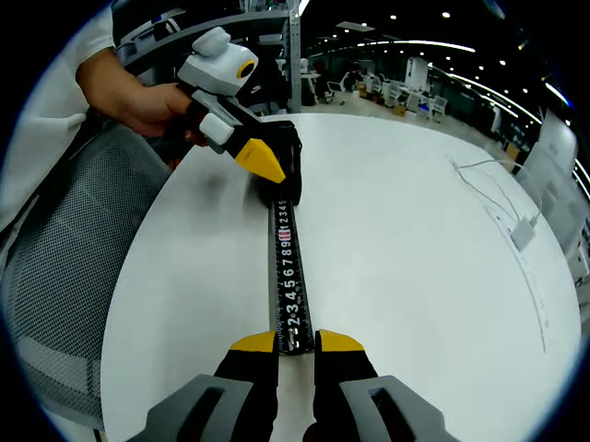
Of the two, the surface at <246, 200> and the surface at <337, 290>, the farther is the surface at <246, 200>.
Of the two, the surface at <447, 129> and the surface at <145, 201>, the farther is the surface at <447, 129>.
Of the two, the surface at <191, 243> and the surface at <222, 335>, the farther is the surface at <191, 243>.
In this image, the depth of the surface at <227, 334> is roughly 129 mm.
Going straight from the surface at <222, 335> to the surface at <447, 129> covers 4257 mm.
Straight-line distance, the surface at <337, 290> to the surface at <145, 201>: 325 mm.
